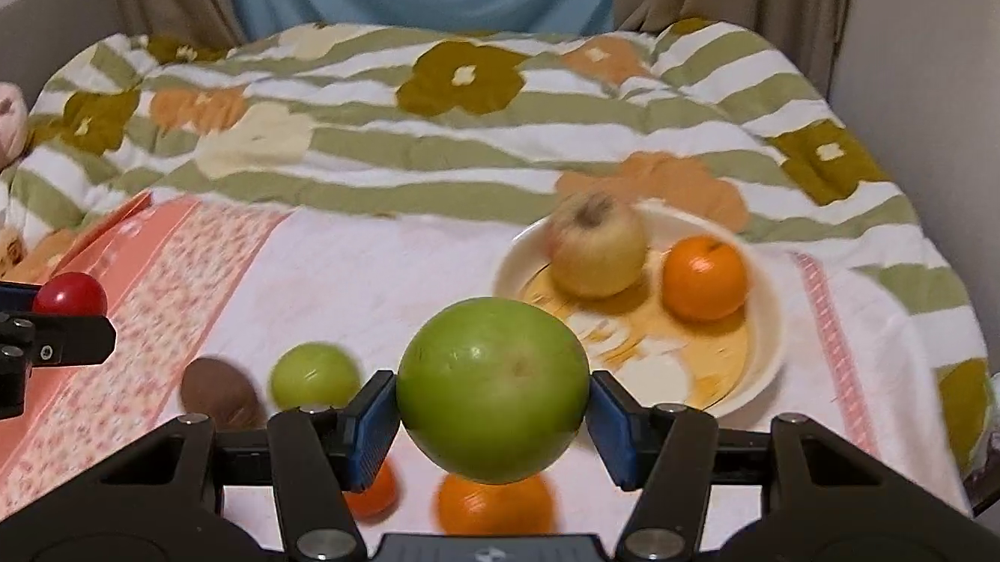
Using a depth slice that isolates whichever of the green apple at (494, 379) and the large orange at (702, 281) is nearer, would the slice exclude the large orange at (702, 281)?
A. no
B. yes
B. yes
From this camera angle, which side of the large orange at (702, 281) should you avoid searching to find the green apple: right or left?
A. right
B. left
A. right
Which side edge of the image is the green apple not nearer to than the large orange at (702, 281), left or right?
A. right
B. left
A. right
Suppose both were swapped for identical balls at the same spots. Which ball would appear tinier, the large orange at (702, 281) or the green apple?
A. the large orange
B. the green apple
A. the large orange
